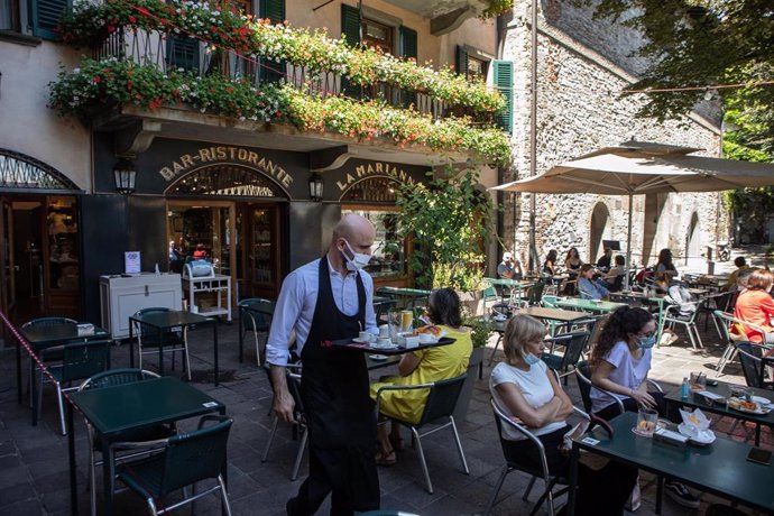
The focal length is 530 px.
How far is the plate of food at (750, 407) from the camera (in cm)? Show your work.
Endpoints: (726, 404), (773, 408)
Actual size ≈ 30.1 cm
Size in the image = √((773 - 726)² + (408 - 404)²) = 47 px
Distance = focal length × actual size / size in the image = 530 × 30.1 / 47 = 339.4 cm
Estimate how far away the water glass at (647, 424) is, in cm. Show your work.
Endpoints: (651, 409), (643, 437)
Actual size ≈ 15.2 cm
Size in the image = √((651 - 643)² + (437 - 409)²) = 29 px
Distance = focal length × actual size / size in the image = 530 × 15.2 / 29 = 277.8 cm
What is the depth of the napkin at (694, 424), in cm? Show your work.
Endpoints: (678, 431), (712, 431)
Actual size ≈ 17.9 cm
Size in the image = 712 - 678 = 34 px
Distance = focal length × actual size / size in the image = 530 × 17.9 / 34 = 279.0 cm
